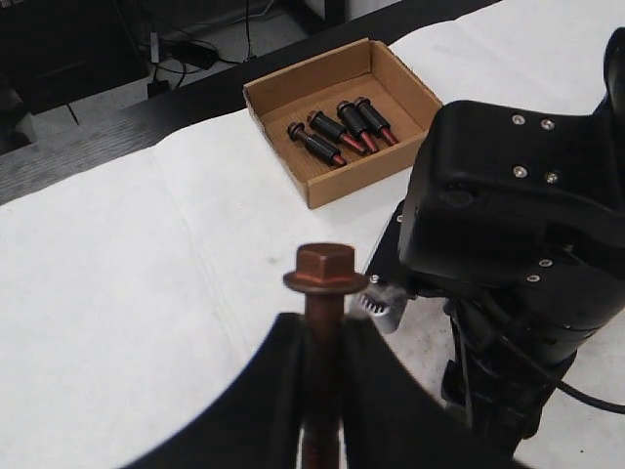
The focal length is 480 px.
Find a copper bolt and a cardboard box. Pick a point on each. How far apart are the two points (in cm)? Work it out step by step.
Copper bolt: pixel (324, 276), depth: about 10.6 cm
Cardboard box: pixel (363, 67), depth: about 54.5 cm
Offset in the image plane: about 18.6 cm
Depth offset = 54.5 - 10.6 = 43.9 cm
Distance = sqrt(offset in the image plane^2 + depth offset^2) = sqrt(18.6^2 + 43.9^2) = 47.7 cm
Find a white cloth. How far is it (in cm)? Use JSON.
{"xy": [144, 264], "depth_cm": 42.4}
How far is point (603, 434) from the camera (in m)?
0.322
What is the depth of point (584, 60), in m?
0.543
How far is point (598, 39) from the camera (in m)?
0.562
